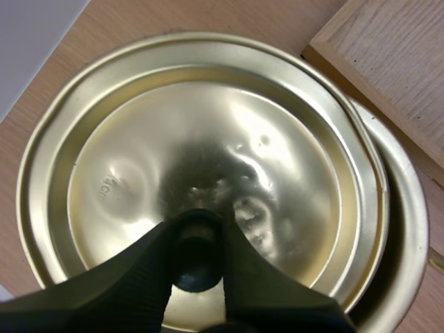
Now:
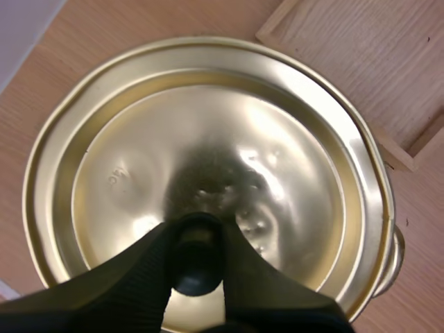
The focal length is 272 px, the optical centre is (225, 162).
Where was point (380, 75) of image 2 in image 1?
out of view
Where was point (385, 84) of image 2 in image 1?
out of view
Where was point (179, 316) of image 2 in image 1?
out of view
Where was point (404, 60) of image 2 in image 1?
out of view
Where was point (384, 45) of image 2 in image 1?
out of view
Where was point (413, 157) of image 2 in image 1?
out of view
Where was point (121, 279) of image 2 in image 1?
on the gripper
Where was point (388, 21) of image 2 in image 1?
out of view
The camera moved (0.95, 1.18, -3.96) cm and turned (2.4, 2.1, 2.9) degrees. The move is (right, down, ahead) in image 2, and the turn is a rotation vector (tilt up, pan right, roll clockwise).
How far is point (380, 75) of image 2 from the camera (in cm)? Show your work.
In image 1: out of view, so can't triangulate
Depth ≈ 22.6 cm
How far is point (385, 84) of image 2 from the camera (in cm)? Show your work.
In image 1: out of view, so can't triangulate
Depth ≈ 22.6 cm
